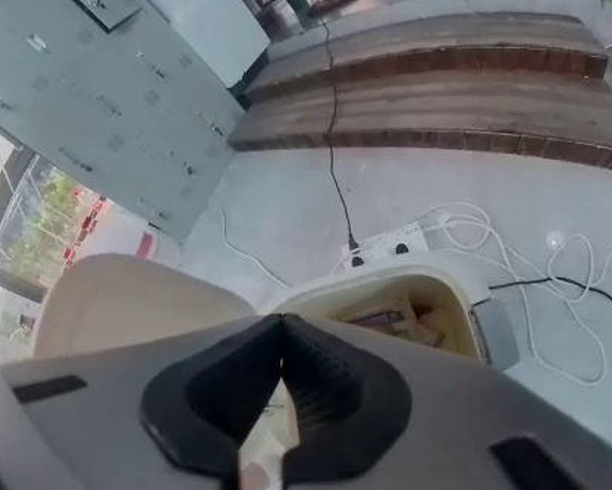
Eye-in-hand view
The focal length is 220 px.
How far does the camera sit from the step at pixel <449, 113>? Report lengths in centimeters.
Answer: Approximately 57.6 centimeters.
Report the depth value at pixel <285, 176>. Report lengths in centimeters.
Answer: Close to 96.4 centimeters.
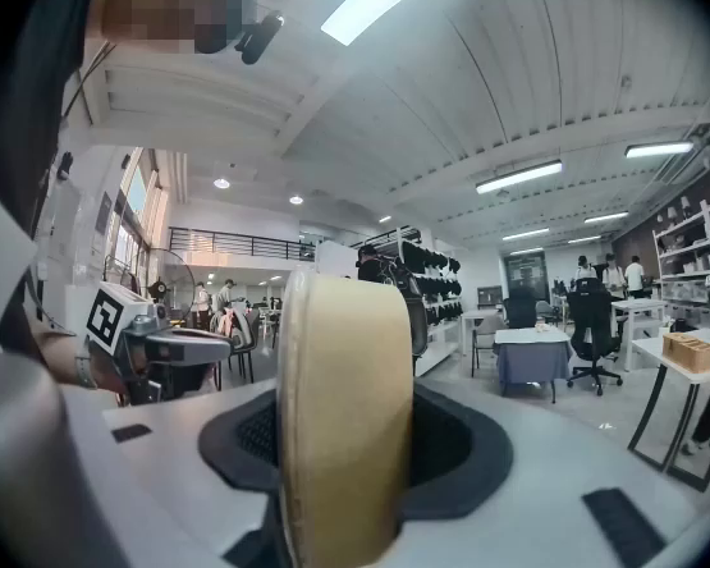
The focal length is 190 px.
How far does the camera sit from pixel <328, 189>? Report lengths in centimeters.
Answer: Approximately 234.7 centimeters.
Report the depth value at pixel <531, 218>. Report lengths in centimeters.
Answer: Close to 353.3 centimeters.
